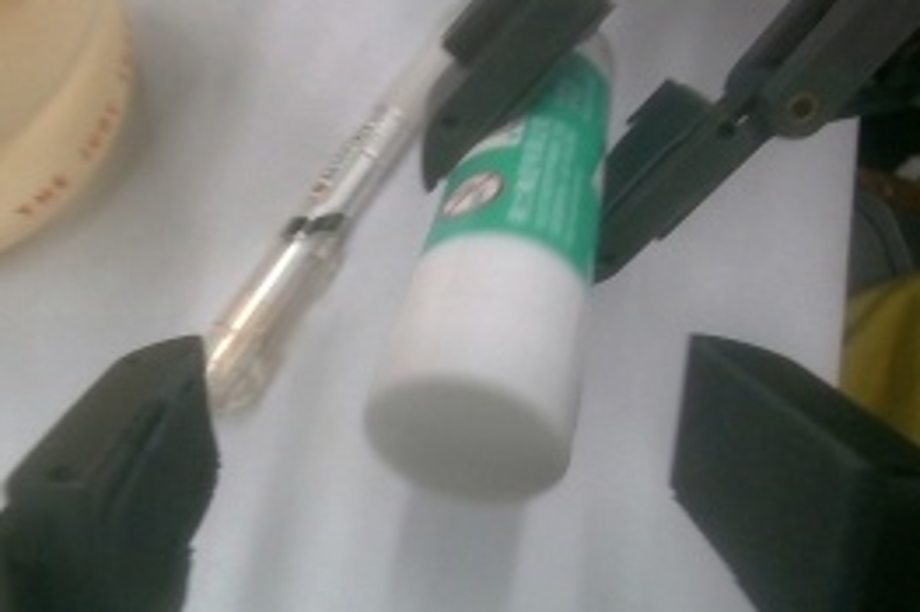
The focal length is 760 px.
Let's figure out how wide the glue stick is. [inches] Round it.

1 inch

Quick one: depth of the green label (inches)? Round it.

4 inches

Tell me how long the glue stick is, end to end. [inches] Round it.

2 inches

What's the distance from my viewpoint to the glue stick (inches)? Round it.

4 inches

